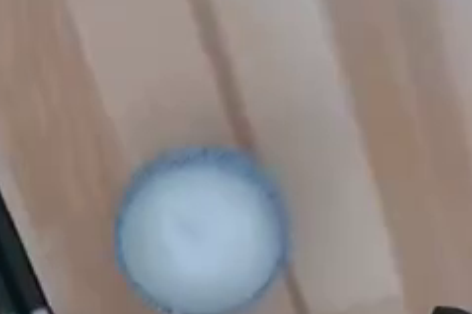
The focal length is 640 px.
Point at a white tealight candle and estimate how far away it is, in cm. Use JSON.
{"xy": [200, 230], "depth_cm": 22.5}
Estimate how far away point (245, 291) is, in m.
0.229
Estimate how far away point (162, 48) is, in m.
0.247
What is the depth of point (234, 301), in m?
0.229
